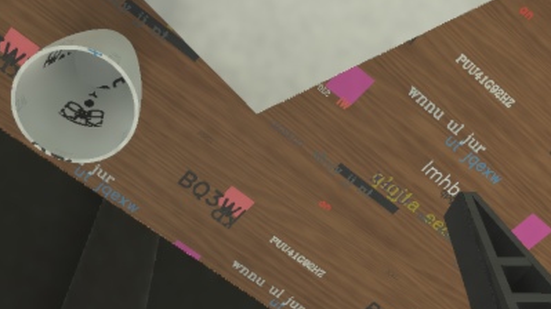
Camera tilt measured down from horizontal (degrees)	62 degrees
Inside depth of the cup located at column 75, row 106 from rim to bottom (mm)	73 mm
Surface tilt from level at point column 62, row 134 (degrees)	83 degrees
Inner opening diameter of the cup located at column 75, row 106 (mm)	61 mm
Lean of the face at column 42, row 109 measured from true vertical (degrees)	8 degrees
